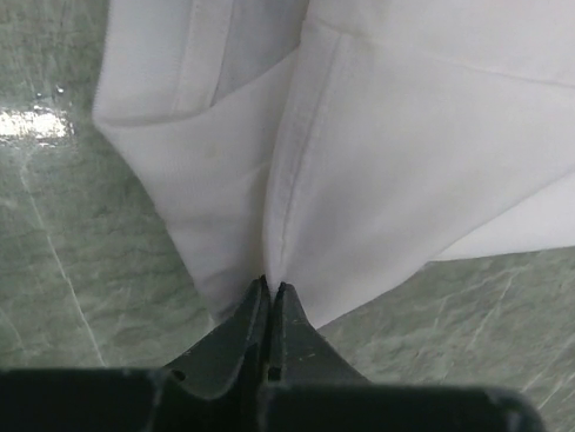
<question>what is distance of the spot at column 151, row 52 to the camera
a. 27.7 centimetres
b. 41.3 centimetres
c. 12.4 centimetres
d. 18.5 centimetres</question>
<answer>c</answer>
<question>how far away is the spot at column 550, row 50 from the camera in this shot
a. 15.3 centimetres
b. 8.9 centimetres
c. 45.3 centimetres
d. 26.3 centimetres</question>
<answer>a</answer>
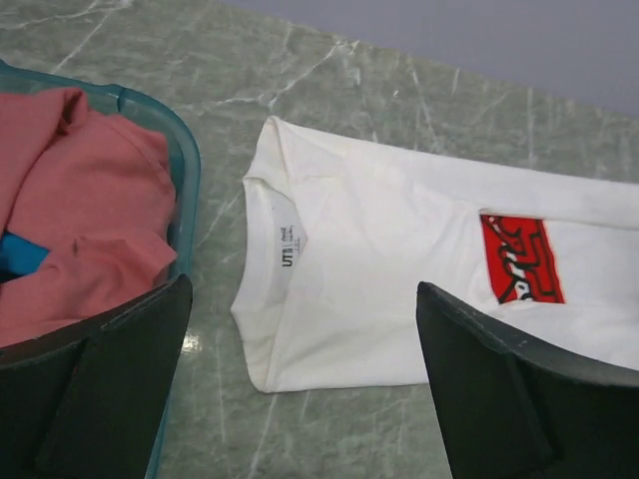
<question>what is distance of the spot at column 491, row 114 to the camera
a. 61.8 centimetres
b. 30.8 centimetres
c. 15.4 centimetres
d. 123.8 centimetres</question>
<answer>a</answer>
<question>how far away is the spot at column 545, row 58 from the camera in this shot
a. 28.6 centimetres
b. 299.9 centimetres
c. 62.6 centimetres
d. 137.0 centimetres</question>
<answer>c</answer>
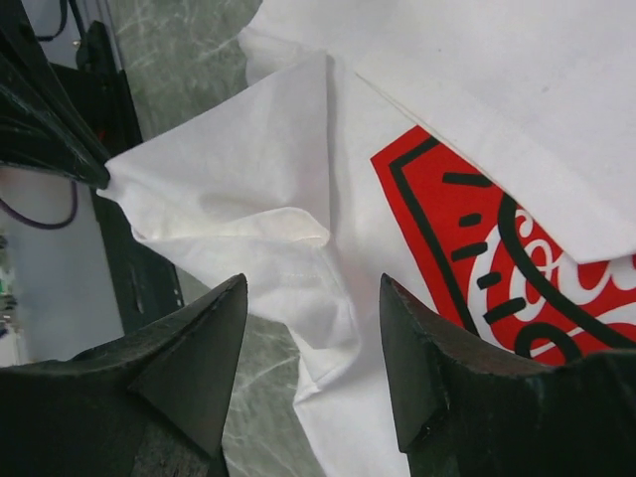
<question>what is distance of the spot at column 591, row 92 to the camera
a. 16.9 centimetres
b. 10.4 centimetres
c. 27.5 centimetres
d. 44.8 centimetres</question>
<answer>a</answer>
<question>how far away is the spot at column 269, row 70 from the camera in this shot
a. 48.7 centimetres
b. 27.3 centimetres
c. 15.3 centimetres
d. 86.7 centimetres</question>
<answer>b</answer>
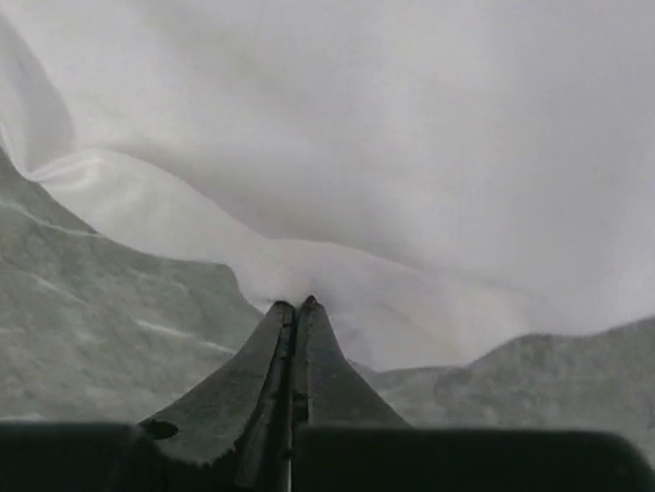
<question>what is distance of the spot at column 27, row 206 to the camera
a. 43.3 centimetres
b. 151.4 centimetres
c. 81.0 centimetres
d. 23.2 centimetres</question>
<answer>d</answer>
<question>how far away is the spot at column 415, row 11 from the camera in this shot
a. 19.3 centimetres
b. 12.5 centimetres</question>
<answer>a</answer>
